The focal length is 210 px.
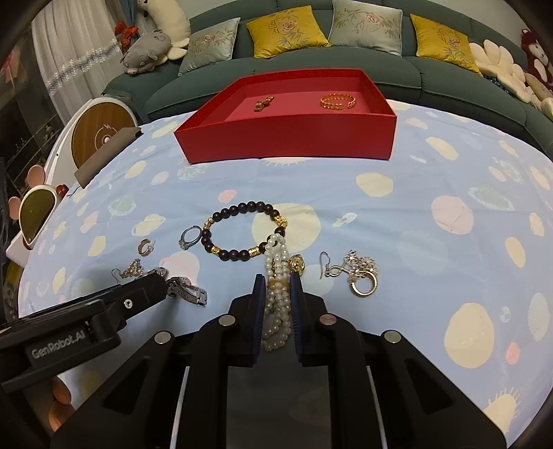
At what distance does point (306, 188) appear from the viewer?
0.594 ft

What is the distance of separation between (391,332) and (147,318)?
0.159 metres

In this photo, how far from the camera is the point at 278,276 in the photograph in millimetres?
125

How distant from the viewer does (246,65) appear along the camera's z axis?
2.552 ft

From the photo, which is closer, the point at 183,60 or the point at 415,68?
the point at 415,68

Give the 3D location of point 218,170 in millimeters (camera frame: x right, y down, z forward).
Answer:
(-64, -59, 224)

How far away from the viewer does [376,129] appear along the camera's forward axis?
0.535ft

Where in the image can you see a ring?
(374,287)

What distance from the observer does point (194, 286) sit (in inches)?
5.52

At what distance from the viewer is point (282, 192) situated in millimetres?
184

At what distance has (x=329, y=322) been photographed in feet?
0.243

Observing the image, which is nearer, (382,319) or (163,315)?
(382,319)

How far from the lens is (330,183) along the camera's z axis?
0.179 m

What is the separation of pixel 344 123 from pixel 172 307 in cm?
20.5

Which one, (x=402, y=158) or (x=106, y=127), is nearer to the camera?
(x=402, y=158)

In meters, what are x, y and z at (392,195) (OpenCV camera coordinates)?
(0.098, -0.024, 0.160)

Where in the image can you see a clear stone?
(189, 238)

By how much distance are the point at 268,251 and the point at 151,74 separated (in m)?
1.424

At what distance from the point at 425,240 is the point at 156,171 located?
0.320 m

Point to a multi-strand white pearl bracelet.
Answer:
[277, 276]

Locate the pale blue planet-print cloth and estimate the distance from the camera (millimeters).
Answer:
(397, 221), 144 millimeters

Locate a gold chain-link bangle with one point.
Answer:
[337, 101]

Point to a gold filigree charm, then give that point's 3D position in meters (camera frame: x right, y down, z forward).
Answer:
(298, 263), at (0.014, 0.025, 0.136)
